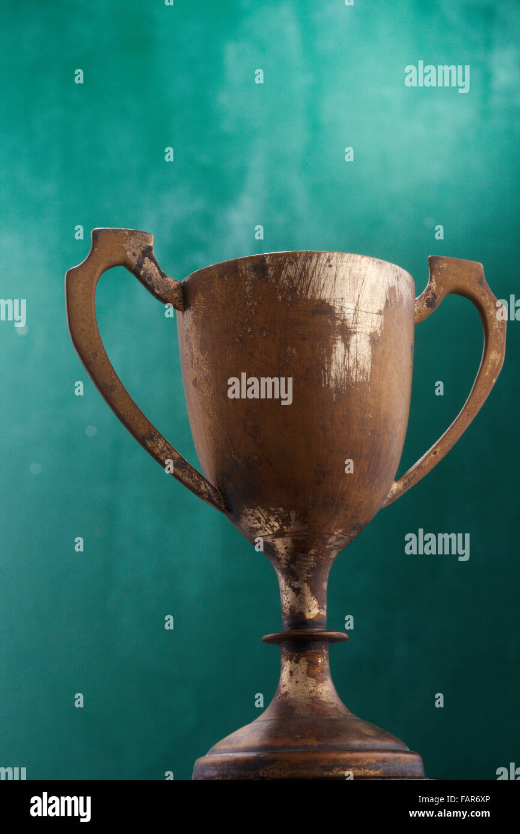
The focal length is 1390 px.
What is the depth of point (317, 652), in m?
0.520
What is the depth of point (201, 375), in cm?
52.7
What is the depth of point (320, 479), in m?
0.510
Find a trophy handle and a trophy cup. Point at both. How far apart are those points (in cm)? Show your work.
Trophy handle: at (95, 351), depth ~ 52.2 cm
Trophy cup: at (291, 445), depth ~ 50.7 cm
Difference in the image plane ~ 8.1 cm
Depth difference = 52.2 - 50.7 = 1.5 cm
Straight-line distance = sqrt(difference in the image plane**2 + depth difference**2) = sqrt(8.1**2 + 1.5**2) = 8.2 cm
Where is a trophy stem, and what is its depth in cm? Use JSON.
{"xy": [306, 699], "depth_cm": 51.0}
